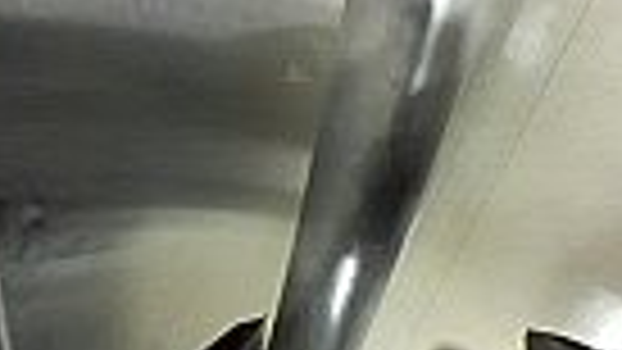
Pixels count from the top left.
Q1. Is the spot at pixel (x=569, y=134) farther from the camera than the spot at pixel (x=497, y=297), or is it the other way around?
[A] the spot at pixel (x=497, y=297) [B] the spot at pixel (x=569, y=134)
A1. A

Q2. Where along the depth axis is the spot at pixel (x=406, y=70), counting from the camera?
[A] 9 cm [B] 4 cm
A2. A

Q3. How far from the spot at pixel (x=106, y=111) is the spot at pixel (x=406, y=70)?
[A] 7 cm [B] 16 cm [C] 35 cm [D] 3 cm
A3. B

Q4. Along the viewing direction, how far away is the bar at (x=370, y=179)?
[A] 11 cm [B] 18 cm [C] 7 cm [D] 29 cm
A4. A

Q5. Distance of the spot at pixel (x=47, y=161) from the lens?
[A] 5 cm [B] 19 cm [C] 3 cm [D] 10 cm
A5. B

